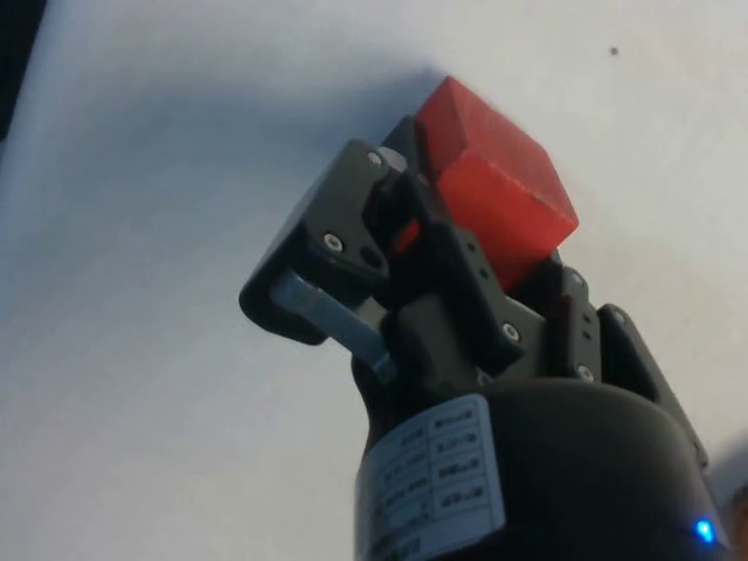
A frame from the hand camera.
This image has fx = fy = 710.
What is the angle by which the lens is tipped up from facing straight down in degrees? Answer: 43
